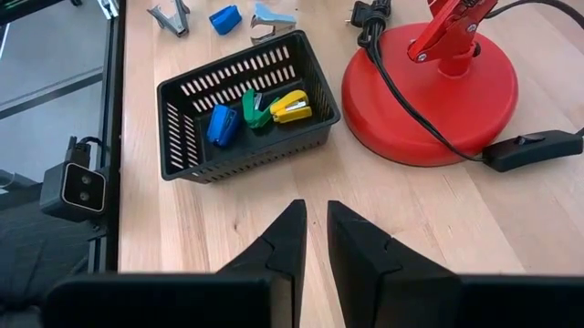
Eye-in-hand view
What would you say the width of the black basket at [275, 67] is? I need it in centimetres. Maybe 10.4 cm.
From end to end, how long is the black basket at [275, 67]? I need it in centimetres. close to 15.1 cm
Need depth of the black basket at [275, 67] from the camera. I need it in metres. Looks like 0.291 m.
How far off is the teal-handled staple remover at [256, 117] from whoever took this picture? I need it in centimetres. I'd say 29.6 cm.
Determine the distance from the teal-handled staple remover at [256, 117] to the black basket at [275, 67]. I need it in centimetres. Looks like 5.2 cm.
